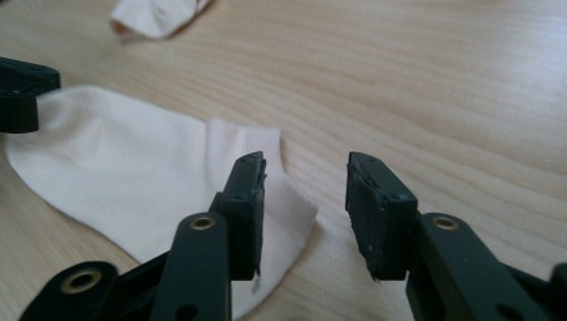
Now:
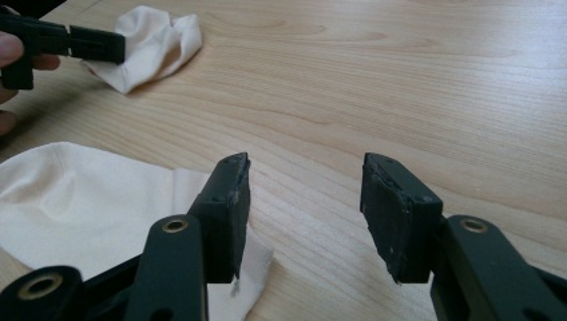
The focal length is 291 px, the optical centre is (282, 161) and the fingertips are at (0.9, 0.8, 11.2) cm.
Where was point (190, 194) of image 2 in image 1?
[224, 147]
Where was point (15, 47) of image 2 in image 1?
out of view
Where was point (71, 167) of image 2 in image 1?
[98, 114]
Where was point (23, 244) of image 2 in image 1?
[52, 187]
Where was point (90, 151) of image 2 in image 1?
[118, 99]
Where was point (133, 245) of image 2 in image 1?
[163, 195]
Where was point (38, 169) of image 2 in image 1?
[65, 113]
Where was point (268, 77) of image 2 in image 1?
[308, 31]
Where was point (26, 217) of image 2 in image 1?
[54, 161]
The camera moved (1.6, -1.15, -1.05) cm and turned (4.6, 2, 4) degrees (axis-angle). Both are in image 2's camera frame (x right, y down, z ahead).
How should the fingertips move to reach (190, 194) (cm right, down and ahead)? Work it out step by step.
In image 1: (224, 147)
Lens distortion: small
Without the rotation = (224, 147) rotated by (-4.6, -2, -4) degrees = (213, 175)
Shift in x = 213 - 190 = 23 px
Pixels from centre = 213 - 282 = -69 px
Depth = (focal length × move right - pixels from centre × move ahead) / shift = (291 × 1.6 - (-69) × (-1.05)) / 23 = (465.6 - 72.45) / 23 = 393.15 / 23 = 17.1 cm
Right of the camera = (x - centre x) × depth / focal length = (190 - 282) × 17.1 / 291 = -5.4 cm
Down from the camera = (y - centre y) × depth / focal length = (194 - 161) × 17.1 / 291 = 1.9 cm
From the fingertips = (right, down, depth) - fingertips = (-5.4, 1.9, 17.1) - (0.9, 0.8, 11.2) = (-6.3, 1.1, 5.9) cm
Would closing now pinch that exact spot? no
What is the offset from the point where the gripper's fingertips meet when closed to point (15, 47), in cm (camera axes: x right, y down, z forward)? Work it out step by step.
In image 1: out of view, so can't triangulate
Depth ≈ 20.9 cm
Right of the camera = (x - centre x) × depth / focal length = (15 - 282) × 20.9 / 291 = -19.2 cm
Down from the camera = (y - centre y) × depth / focal length = (47 - 161) × 20.9 / 291 = -8.2 cm
From the fingertips = (right, down, depth) - fingertips = (-19.2, -8.2, 20.9) - (0.9, 0.8, 11.2) = (-20.1, -9.0, 9.7) cm
Would closing now pinch that exact spot? no
